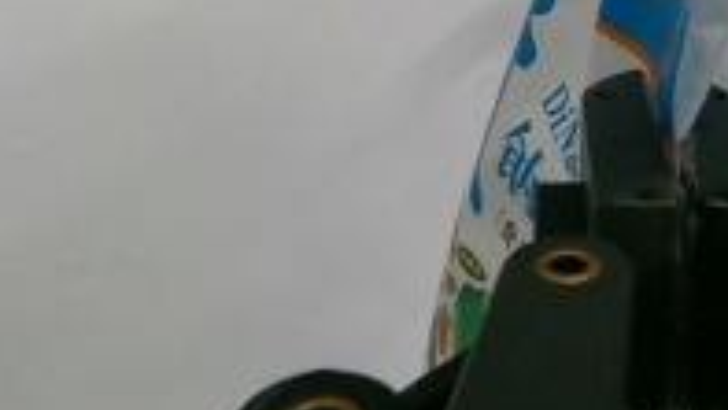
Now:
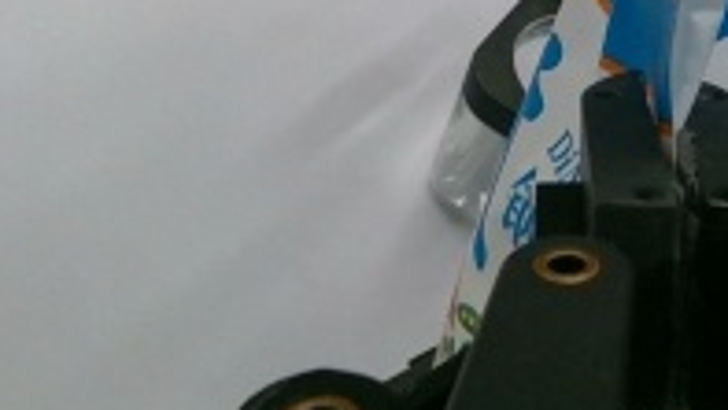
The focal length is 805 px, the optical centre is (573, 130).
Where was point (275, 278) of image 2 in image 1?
[412, 209]
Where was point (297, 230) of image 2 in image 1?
[429, 165]
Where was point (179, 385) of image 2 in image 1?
[332, 304]
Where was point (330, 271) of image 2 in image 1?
[463, 204]
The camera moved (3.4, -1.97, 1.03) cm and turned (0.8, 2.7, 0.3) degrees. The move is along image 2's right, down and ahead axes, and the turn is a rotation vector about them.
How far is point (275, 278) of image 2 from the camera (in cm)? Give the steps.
Same point in image 1: (412, 209)
Lens distortion: small
Corrected for the turn = (412, 209) rotated by (-0.8, -2.7, -0.3) degrees = (372, 222)
Shift in x = 372 - 275 = 97 px
Pixels from centre = 372 - 573 = -201 px
Depth = (focal length * move right - pixels from centre * move ahead) / shift = (805 * 3.4 - (-201) * 1.03) / 97 = (2737 - (-207.03)) / 97 = 2944.03 / 97 = 30.4 cm
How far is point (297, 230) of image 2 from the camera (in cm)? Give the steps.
Same point in image 1: (429, 165)
Lens distortion: small
Corrected for the turn = (429, 165) rotated by (-0.8, -2.7, -0.3) degrees = (390, 178)
Shift in x = 390 - 297 = 93 px
Pixels from centre = 390 - 573 = -183 px
Depth = (focal length * move right - pixels from centre * move ahead) / shift = (805 * 3.4 - (-183) * 1.03) / 93 = (2737 - (-188.49)) / 93 = 2925.49 / 93 = 31.5 cm
